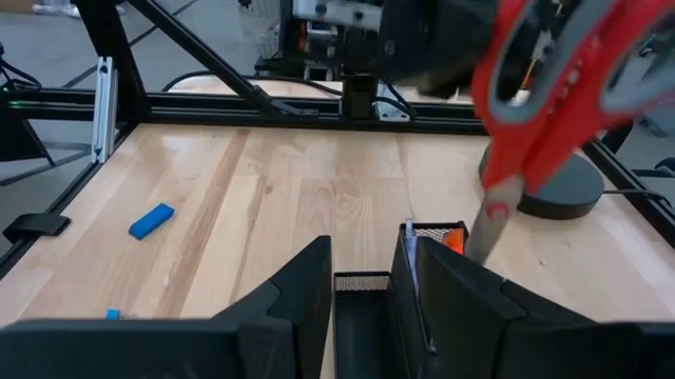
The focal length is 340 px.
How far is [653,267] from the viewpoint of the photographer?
36.9cm

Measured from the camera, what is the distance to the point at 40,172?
1.587m

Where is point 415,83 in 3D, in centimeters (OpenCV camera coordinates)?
(3.3, -4.7, 15.0)

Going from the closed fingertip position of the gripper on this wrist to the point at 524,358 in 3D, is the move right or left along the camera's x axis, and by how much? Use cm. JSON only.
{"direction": "right", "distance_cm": 1.9}

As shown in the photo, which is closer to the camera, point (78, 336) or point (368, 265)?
point (78, 336)

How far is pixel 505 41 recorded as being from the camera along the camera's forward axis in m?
0.107

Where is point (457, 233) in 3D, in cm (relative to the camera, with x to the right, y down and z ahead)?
(9.1, 3.3, 26.3)

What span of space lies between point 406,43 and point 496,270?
0.970 feet

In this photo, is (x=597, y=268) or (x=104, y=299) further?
(x=597, y=268)

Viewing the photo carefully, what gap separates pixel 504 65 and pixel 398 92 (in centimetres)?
51.6

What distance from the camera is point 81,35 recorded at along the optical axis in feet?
10.279

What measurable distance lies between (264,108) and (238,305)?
1.657 feet

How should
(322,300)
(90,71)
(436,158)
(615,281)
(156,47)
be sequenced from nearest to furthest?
(322,300)
(615,281)
(436,158)
(90,71)
(156,47)

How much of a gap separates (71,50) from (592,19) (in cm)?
381.0

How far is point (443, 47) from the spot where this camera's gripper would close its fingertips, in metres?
0.076

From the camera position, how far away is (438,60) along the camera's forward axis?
126 millimetres

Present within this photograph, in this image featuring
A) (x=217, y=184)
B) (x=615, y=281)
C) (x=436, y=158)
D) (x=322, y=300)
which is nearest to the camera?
(x=322, y=300)

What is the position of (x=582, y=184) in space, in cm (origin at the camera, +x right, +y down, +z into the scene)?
(31.1, -0.8, 43.2)

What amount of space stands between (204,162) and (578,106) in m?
0.455

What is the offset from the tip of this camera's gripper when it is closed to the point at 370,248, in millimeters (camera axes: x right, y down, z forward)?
(24, 46, 266)

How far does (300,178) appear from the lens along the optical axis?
18.19 inches

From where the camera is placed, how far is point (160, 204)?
404 millimetres

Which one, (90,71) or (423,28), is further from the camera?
(90,71)

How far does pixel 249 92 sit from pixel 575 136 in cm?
47.0

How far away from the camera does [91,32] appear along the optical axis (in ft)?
1.501

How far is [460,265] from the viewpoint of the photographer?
0.082 metres

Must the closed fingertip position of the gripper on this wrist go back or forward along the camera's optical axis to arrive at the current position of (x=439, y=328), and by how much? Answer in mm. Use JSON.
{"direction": "back", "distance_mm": 23}
